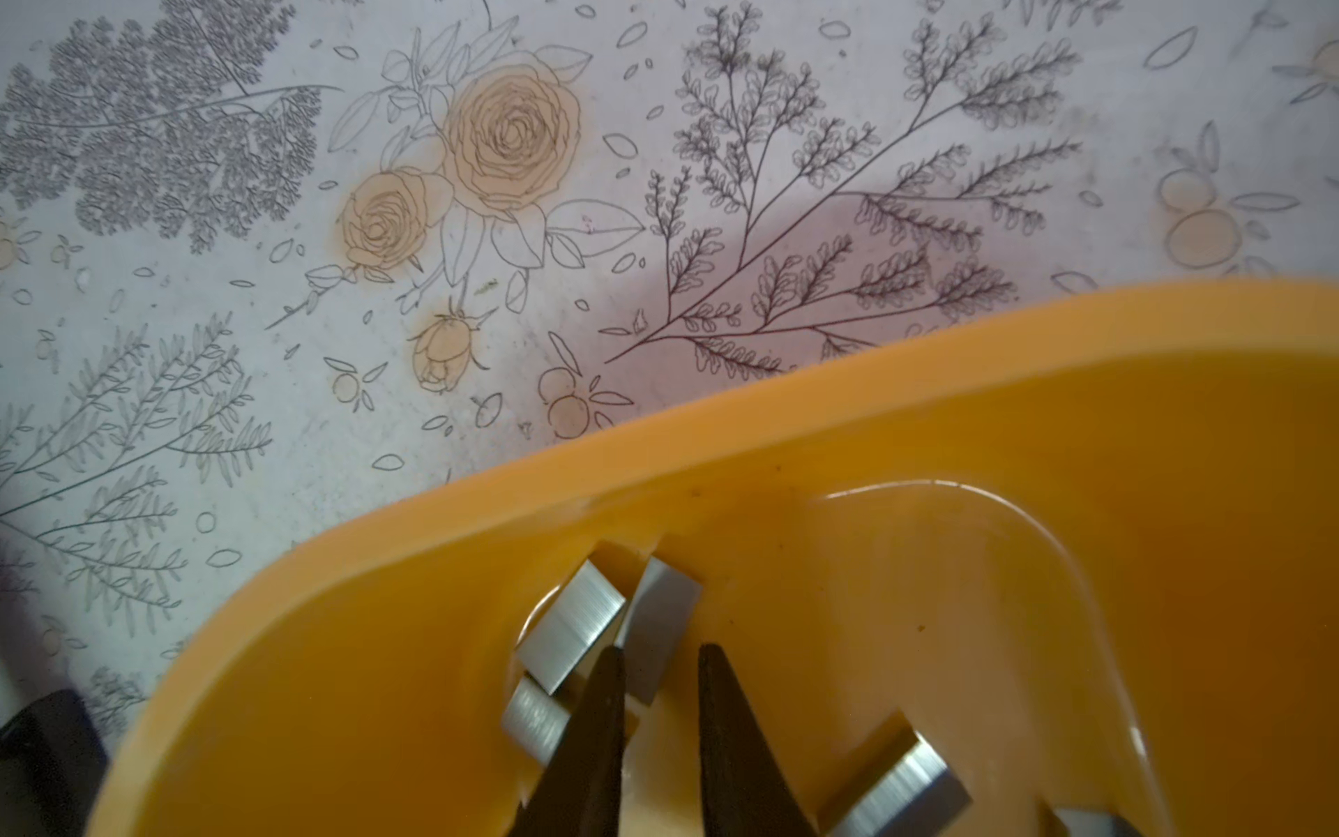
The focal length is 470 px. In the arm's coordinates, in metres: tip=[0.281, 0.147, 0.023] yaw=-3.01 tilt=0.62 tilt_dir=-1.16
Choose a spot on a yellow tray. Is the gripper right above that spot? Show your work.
Yellow tray: at (1001, 527)
Spot straight below the gripper: (661, 663)
Error right in the image ≈ 0.069 m
Error up in the image ≈ 0.027 m
Image right, in the arm's axes = (cos(yaw), sin(yaw)) = (cos(-3.01), sin(-3.01)) = (-0.991, -0.131)
Image up, in the arm's axes = (-sin(yaw), cos(yaw)) = (0.131, -0.991)
Move = error right · image right + error up · image up = 0.069 · (-0.991, -0.131) + 0.027 · (0.131, -0.991) = (-0.065, -0.036) m
Target = tip + move = (0.281, 0.147) + (-0.065, -0.036) = (0.216, 0.111) m
Length of the move = √((-0.065)² + (-0.036)²) = 0.074 m
Lined up (within 0.02 m)? 0.074 ≥ 0.02, so no
